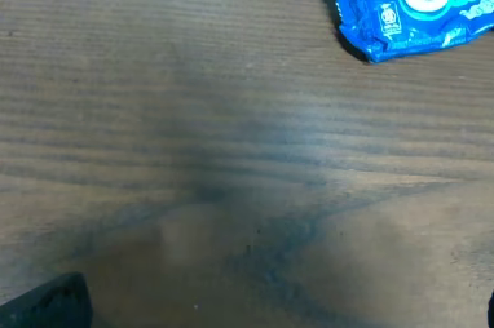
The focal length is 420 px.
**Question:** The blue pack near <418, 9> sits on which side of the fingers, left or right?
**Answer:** Right

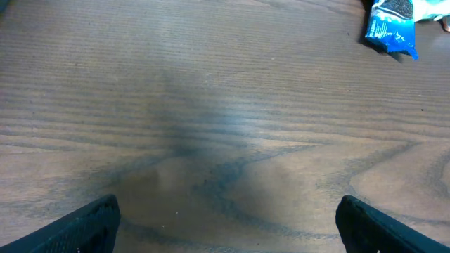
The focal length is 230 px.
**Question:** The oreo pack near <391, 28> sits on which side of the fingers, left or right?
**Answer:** Right

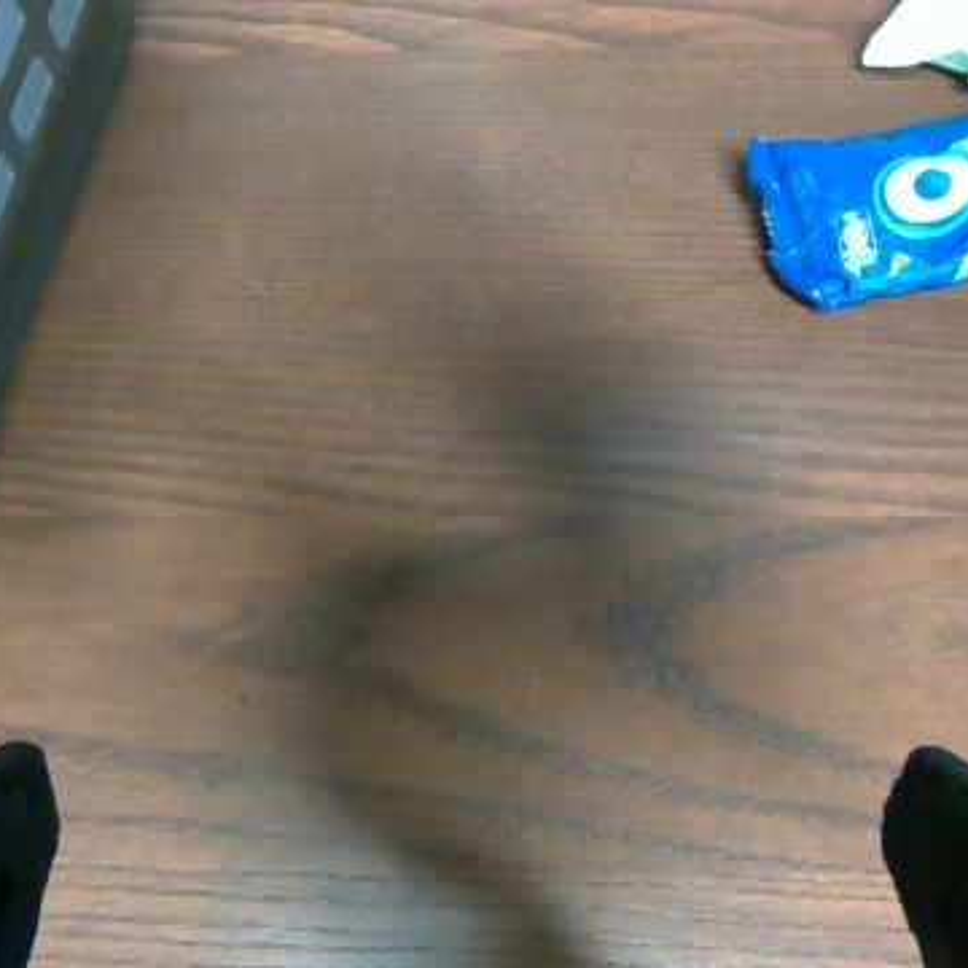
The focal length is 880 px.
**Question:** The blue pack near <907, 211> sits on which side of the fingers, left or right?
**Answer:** Right

